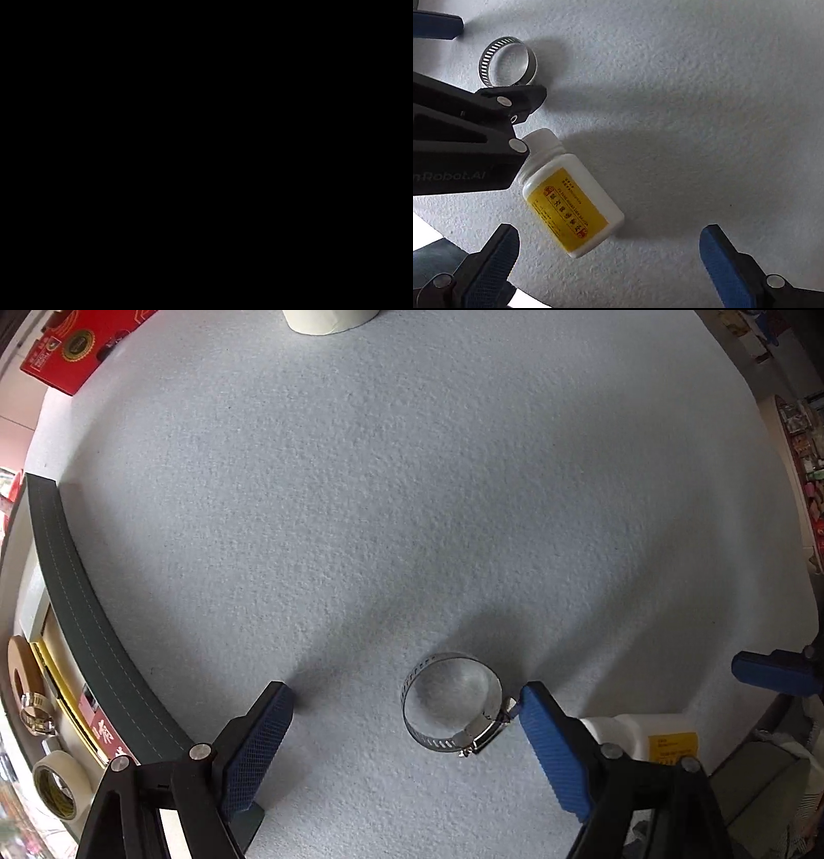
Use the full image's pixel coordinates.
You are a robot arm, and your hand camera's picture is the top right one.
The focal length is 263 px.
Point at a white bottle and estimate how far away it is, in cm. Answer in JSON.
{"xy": [571, 192], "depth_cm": 12.7}
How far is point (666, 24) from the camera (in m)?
0.14
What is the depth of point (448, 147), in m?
0.08
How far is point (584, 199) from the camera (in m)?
0.13
